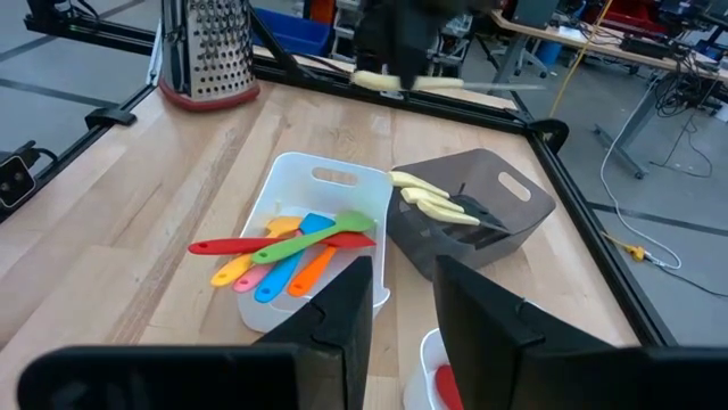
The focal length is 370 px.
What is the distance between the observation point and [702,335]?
1.621 meters

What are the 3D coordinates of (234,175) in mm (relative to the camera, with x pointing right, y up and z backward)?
(-178, 40, -497)

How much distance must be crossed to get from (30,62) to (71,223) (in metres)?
2.509

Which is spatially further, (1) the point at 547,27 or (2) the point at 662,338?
(1) the point at 547,27

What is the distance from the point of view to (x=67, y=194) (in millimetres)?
413

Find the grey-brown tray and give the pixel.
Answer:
(484, 216)

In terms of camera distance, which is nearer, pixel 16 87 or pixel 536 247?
pixel 536 247

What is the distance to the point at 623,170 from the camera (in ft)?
8.979

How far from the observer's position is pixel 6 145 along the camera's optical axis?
1.562 meters

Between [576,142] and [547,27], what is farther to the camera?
[576,142]

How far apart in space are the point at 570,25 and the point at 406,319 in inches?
103.26

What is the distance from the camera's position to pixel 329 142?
60.9cm

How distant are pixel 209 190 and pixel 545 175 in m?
0.578

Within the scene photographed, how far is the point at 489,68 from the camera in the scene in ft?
12.278

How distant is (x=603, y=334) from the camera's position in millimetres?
426

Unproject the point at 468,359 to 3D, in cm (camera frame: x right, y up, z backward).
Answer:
(2.2, -3.3, -7.8)

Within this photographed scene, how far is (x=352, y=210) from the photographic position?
1.534 feet

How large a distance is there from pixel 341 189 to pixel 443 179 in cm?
14.5
